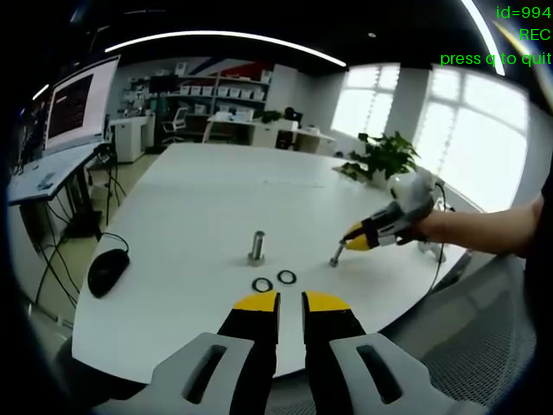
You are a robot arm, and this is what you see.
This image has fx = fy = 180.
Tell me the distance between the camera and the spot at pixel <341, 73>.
3.77m

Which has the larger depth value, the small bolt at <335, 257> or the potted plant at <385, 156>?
the potted plant

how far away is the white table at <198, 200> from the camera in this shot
0.47m

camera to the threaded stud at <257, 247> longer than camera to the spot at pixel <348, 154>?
nope

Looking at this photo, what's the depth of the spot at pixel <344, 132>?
3.83m

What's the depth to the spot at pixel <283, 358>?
0.19m

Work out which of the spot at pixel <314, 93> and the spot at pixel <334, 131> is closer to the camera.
the spot at pixel <334, 131>

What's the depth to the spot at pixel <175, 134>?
3.78m

